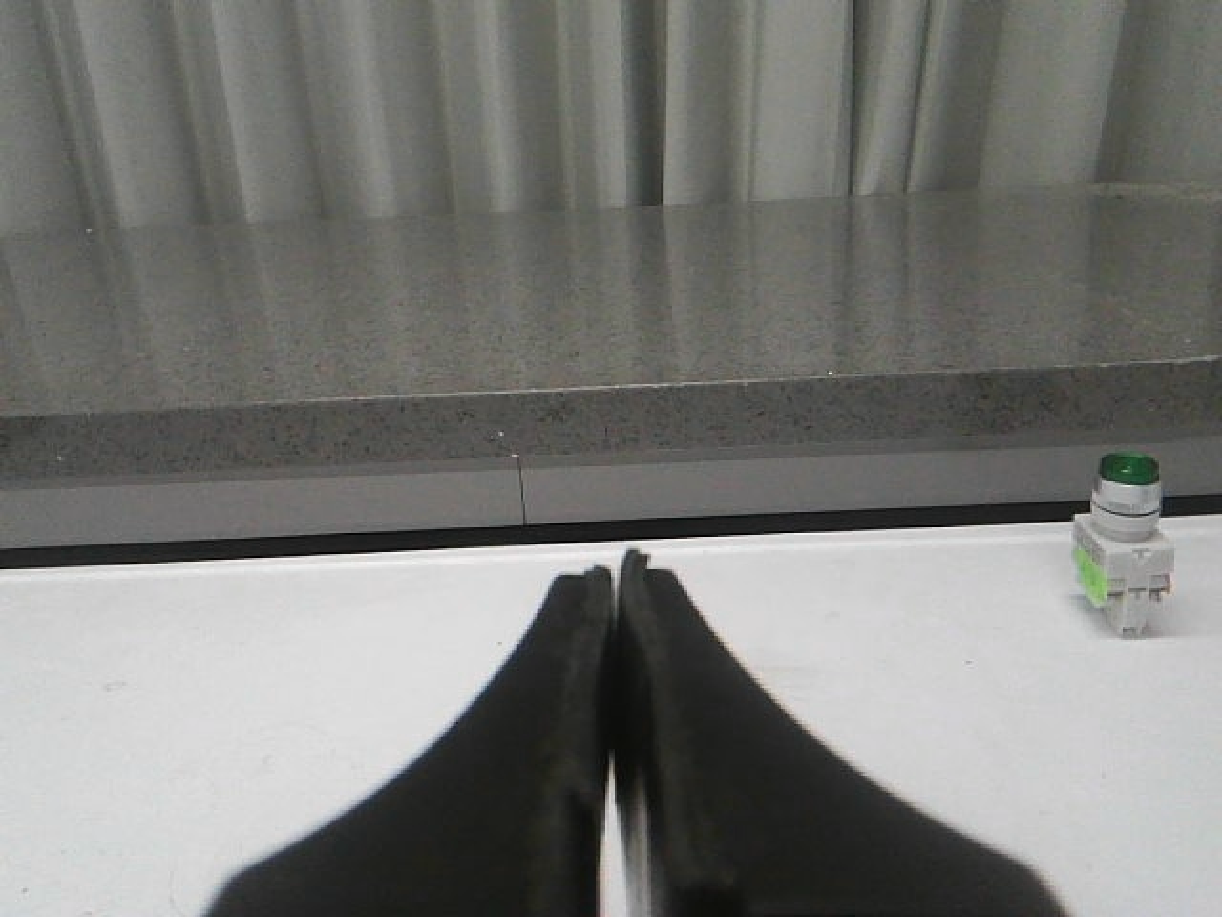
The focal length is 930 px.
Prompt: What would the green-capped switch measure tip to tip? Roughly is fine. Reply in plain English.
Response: Roughly 3 in.

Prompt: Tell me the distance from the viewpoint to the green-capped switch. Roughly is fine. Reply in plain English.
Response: Roughly 16 in from the viewpoint.

